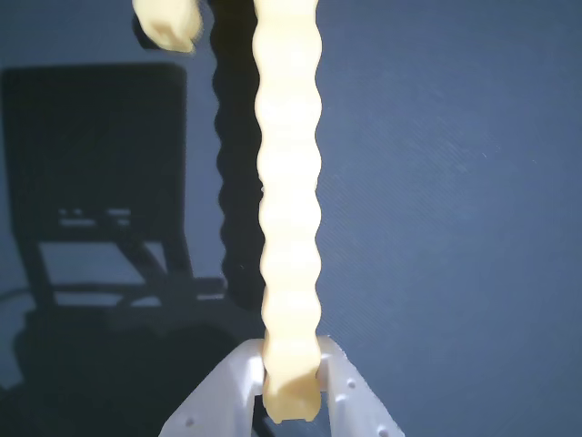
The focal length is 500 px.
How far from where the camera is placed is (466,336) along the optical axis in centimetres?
15.7

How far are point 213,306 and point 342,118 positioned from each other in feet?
0.231

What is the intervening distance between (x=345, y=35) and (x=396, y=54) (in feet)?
0.053

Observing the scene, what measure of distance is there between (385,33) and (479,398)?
0.419 feet

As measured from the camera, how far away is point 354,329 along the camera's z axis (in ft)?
0.514

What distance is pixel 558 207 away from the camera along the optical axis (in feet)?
0.495

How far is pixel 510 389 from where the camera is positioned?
162mm

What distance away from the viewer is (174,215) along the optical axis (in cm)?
14.8

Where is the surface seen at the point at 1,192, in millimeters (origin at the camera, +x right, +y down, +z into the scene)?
(-120, -8, 145)

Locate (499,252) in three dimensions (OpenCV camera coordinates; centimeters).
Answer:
(5.5, 1.2, 15.2)

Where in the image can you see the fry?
(286, 199)

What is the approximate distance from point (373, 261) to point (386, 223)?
0.041 feet

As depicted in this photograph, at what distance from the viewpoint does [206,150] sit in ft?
0.475

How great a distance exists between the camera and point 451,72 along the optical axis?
14.0 cm

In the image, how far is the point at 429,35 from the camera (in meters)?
0.138
